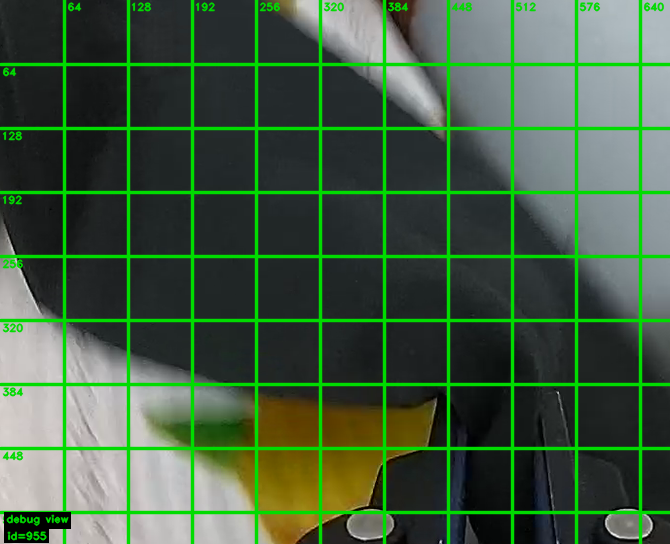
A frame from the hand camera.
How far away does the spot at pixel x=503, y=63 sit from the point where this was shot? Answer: The spot at pixel x=503, y=63 is at a depth of 0.377 metres.
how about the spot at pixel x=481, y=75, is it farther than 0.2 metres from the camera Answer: Yep
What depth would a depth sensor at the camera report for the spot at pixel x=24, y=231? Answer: The spot at pixel x=24, y=231 sits 0.174 metres from the camera.
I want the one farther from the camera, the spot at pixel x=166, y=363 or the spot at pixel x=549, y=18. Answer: Between the spot at pixel x=166, y=363 and the spot at pixel x=549, y=18, the greater distance from the camera belongs to the spot at pixel x=549, y=18.
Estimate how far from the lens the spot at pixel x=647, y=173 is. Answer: The camera sees the spot at pixel x=647, y=173 at a depth of 0.261 metres.
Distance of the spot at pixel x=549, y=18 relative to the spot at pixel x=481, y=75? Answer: The segment joining the spot at pixel x=481, y=75 and the spot at pixel x=549, y=18 has a length of 0.093 metres.
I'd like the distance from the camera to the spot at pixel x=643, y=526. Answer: Seen from the camera, the spot at pixel x=643, y=526 lies at a depth of 0.067 metres.
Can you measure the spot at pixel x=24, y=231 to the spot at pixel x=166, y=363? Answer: The spot at pixel x=24, y=231 and the spot at pixel x=166, y=363 are 0.065 metres apart.
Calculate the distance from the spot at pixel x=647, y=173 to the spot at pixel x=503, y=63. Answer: The distance separating the spot at pixel x=647, y=173 and the spot at pixel x=503, y=63 is roughly 0.154 metres.
